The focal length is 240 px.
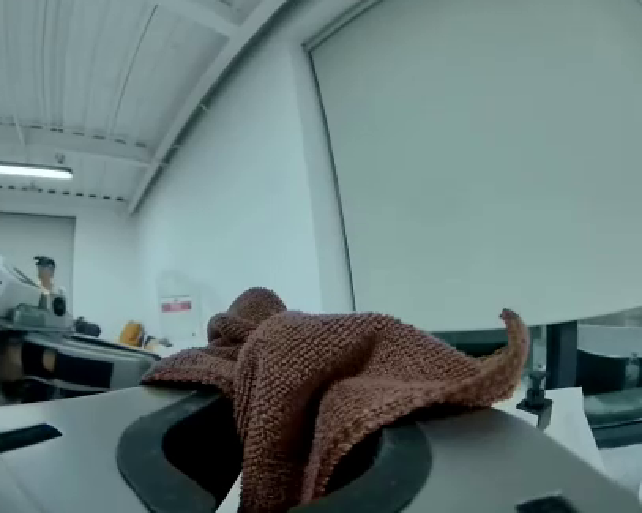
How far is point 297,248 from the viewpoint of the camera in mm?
978

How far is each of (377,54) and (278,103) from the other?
535 millimetres

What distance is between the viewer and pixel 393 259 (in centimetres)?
88.9

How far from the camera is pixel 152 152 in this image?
79.50 inches

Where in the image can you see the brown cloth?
[352,378]

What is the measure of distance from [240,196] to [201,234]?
1.610ft

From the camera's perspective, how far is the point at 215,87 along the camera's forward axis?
1.500m

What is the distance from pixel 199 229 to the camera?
58.91 inches

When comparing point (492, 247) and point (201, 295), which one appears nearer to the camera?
point (492, 247)

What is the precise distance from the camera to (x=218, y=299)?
1.322 meters

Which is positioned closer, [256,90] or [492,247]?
[492,247]

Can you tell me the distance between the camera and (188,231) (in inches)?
63.20

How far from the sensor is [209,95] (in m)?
1.541

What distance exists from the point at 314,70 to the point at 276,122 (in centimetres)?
41.9

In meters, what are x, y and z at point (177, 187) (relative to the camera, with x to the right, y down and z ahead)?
(-1.257, -0.621, 1.811)

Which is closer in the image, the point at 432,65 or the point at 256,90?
the point at 432,65

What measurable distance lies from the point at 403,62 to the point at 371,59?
17.2cm

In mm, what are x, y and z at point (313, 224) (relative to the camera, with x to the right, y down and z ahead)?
(-29, -124, 932)
